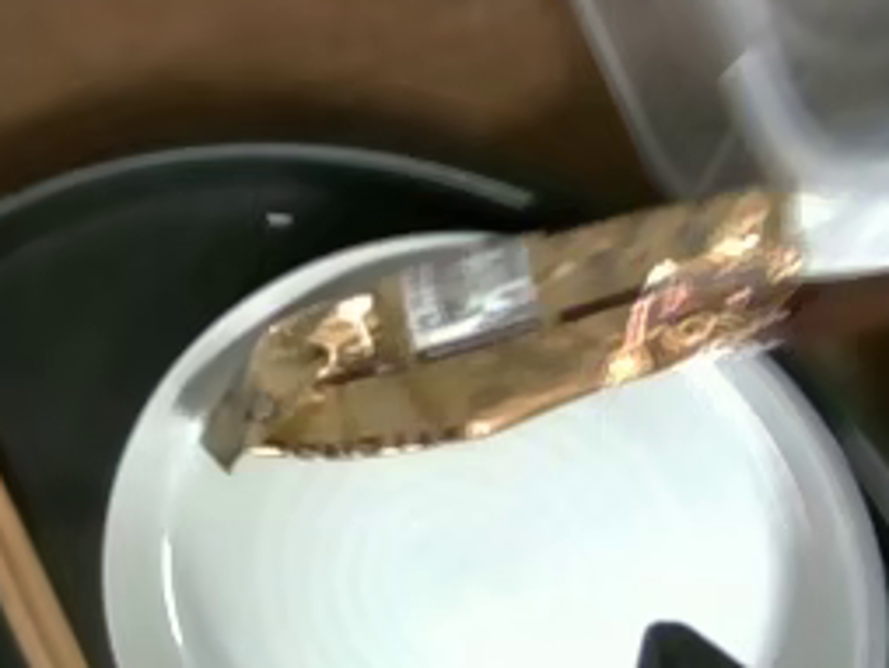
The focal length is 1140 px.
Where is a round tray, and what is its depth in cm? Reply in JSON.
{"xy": [75, 281], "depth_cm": 31.2}
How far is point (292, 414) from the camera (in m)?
0.282
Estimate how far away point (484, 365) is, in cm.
25.7
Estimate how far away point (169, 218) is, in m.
0.302
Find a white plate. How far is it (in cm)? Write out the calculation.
Position in the image: (379, 613)
Edge pixels: (106, 563), (876, 563)
Apparent span = 876 - 106 = 770 px
Actual span ≈ 19.6 cm
Distance = focal length × actual span / apparent span = 1140 × 19.6 / 770 = 29.0 cm
